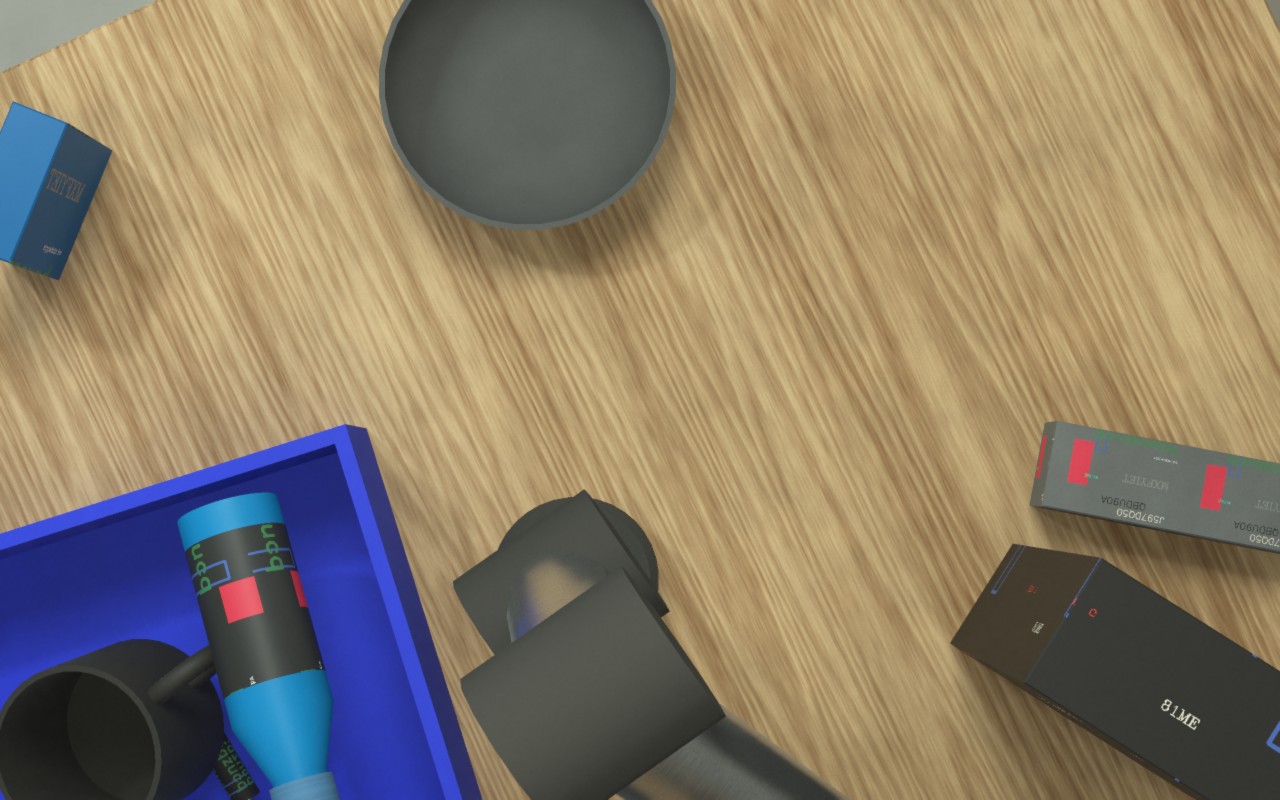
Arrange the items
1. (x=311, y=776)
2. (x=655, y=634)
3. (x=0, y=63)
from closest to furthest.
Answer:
(x=655, y=634) < (x=311, y=776) < (x=0, y=63)

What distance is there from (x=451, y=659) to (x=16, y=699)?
0.214 meters

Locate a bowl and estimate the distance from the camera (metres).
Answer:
(527,103), 1.098 metres

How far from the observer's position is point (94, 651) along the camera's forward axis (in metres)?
1.049

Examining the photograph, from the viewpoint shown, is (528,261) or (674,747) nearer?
(674,747)

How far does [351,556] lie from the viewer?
3.576 feet

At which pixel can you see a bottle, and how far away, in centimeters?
(263, 641), 98.1 centimeters

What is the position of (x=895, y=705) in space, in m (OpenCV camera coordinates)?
(0.130, 0.155, 1.088)

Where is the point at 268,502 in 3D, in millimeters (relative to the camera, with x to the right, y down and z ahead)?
(-175, 48, 1007)

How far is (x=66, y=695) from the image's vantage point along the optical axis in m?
1.076

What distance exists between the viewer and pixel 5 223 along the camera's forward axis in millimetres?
1017

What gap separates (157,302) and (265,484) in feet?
0.359

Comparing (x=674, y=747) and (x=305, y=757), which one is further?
(x=305, y=757)

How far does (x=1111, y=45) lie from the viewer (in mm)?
1100

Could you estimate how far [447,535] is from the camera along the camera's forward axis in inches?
43.03

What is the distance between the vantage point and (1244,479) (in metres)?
1.054

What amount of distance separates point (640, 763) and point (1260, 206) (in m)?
0.536

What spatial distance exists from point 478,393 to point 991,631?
287 mm

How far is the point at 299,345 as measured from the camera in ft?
3.601
